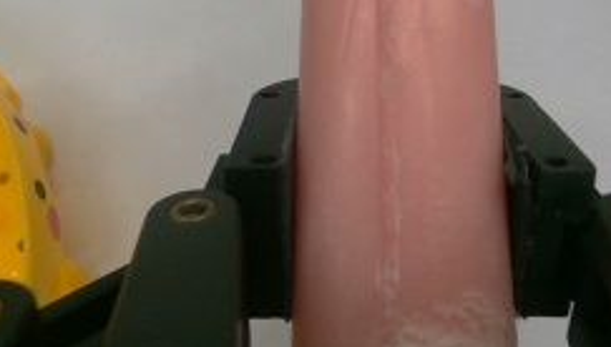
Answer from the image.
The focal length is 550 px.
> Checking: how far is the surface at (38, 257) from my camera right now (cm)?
13.9 centimetres
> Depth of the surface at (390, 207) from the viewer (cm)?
6.7 centimetres
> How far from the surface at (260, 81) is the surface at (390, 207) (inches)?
6.0 inches
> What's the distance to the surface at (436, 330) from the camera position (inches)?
2.5 inches
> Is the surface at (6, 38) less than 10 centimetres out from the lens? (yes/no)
no
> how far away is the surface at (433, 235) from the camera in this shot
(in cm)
6.6 centimetres
